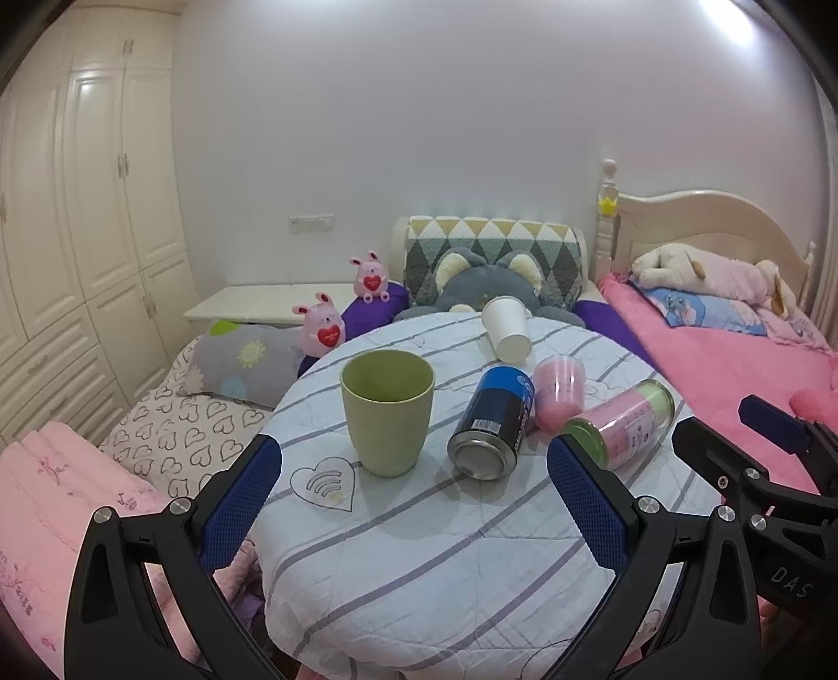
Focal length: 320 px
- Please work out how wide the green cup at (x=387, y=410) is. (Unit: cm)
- 7 cm
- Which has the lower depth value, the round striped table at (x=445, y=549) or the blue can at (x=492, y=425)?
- The round striped table
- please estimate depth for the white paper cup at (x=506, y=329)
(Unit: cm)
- 43 cm
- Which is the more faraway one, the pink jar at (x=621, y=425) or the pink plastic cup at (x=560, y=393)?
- The pink plastic cup
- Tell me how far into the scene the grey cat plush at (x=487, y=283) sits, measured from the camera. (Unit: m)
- 1.00 m
